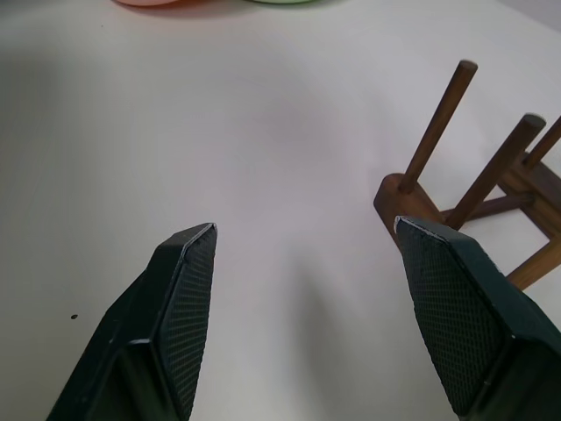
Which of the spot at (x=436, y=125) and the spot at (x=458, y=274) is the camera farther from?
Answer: the spot at (x=436, y=125)
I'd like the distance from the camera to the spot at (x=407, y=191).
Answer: 8 inches
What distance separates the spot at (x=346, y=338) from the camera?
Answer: 6 inches
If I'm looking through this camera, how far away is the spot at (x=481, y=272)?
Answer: 3 inches
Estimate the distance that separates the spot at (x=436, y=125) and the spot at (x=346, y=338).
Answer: 4 inches
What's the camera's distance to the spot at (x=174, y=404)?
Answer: 3 inches
